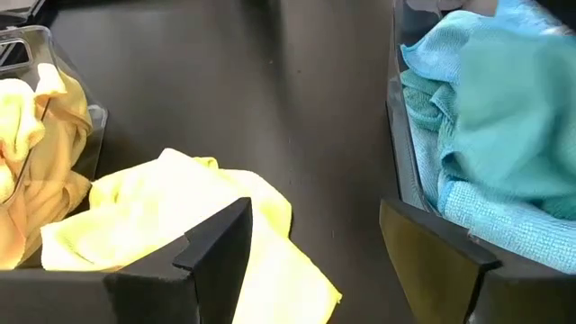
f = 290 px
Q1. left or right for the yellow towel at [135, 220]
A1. left

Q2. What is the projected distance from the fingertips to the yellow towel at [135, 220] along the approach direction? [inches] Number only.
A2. 4.5

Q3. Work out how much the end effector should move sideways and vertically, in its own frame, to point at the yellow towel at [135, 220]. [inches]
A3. 5.5 to the left; 2.8 down

